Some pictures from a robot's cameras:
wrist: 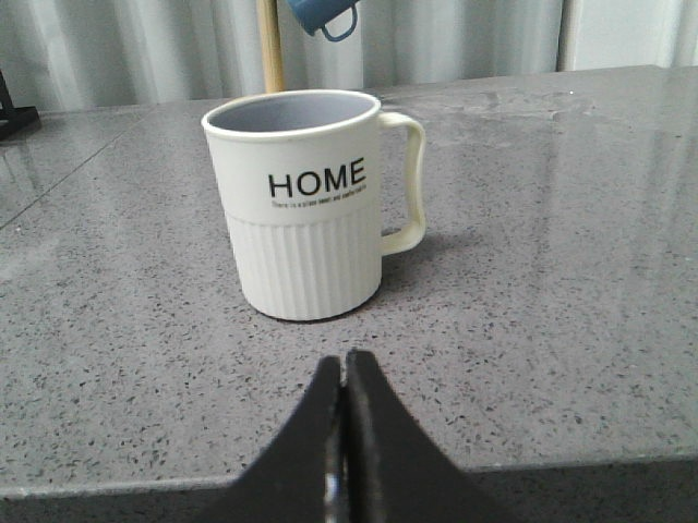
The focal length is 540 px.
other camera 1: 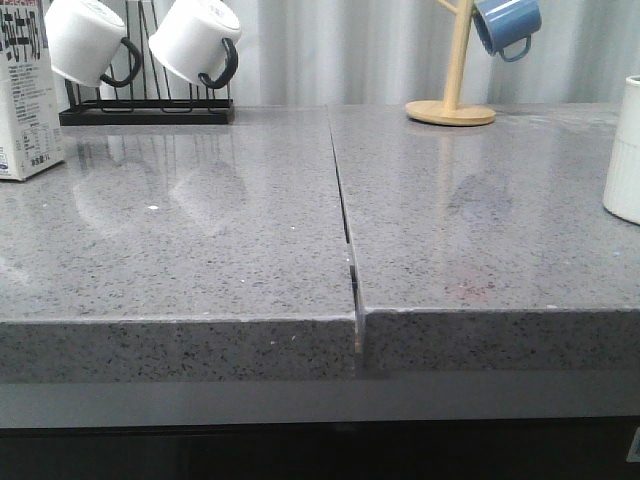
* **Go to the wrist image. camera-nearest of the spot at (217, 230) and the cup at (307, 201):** cup at (307, 201)
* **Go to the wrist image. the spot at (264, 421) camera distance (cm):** 21.1
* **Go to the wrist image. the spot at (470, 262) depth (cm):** 30.8
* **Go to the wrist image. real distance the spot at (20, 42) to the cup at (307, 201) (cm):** 69.2
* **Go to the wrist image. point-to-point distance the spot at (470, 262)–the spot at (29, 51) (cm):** 70.3
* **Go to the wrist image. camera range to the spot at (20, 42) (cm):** 72.4
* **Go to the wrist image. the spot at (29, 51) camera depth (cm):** 72.7
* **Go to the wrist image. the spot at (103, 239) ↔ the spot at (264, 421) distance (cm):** 21.8
